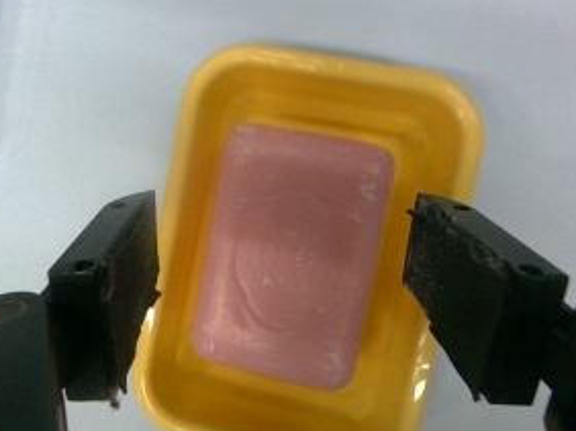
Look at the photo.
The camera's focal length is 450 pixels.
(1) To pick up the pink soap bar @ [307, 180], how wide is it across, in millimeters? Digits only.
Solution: 51
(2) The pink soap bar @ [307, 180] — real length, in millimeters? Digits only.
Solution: 76
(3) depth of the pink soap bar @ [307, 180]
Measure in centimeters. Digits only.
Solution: 13.2
